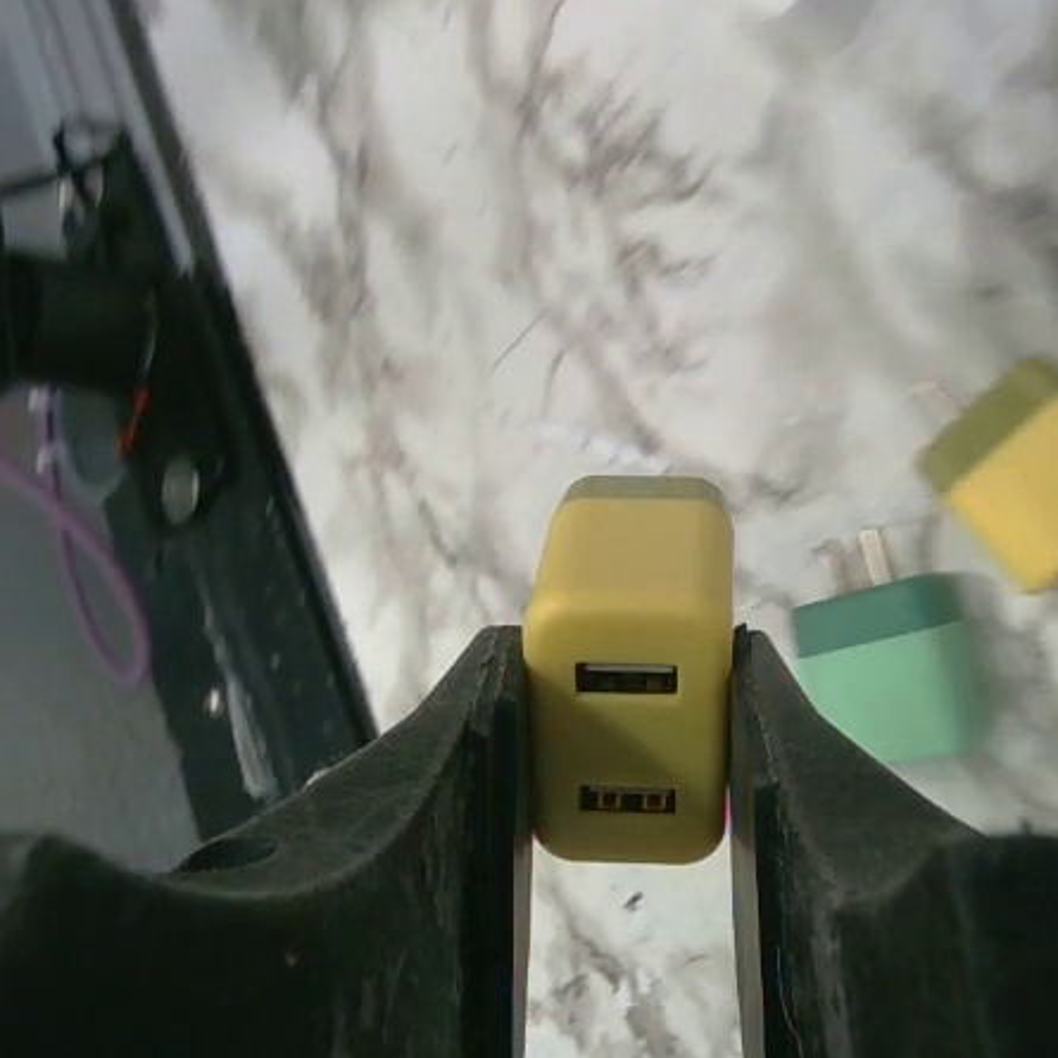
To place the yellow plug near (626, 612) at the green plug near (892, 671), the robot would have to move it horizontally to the right in the image.
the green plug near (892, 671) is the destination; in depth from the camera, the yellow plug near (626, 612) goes farther
